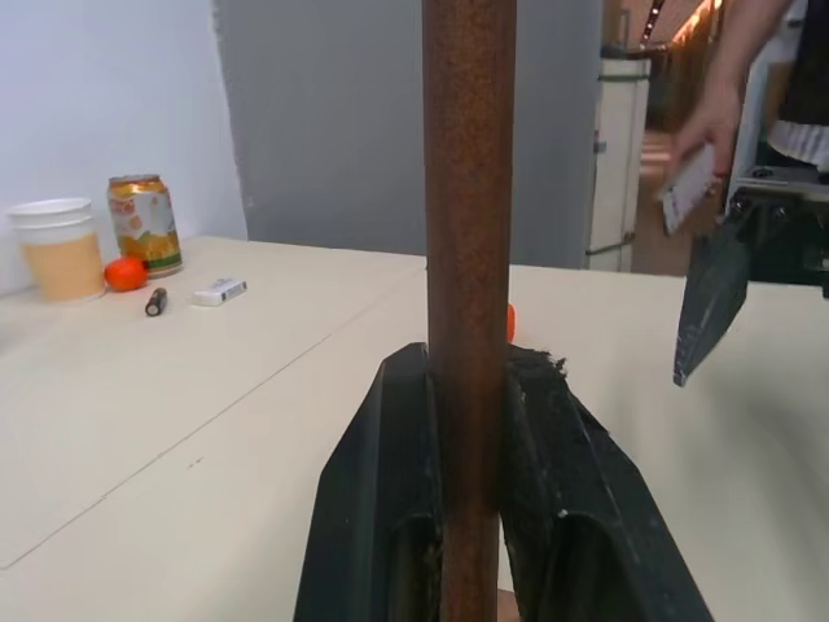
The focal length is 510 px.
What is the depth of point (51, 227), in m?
0.542
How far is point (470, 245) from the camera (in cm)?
7.3
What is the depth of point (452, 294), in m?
0.075
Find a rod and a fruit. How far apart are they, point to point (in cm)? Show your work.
Rod: pixel (468, 33), depth ≈ 6.6 cm
Fruit: pixel (124, 275), depth ≈ 58.2 cm
Gap across the image ≈ 33.9 cm
Depth gap = 58.2 - 6.6 = 51.6 cm
Straight-line distance = √(gap across the image² + depth gap²) = √(33.9² + 51.6²) = 61.7 cm
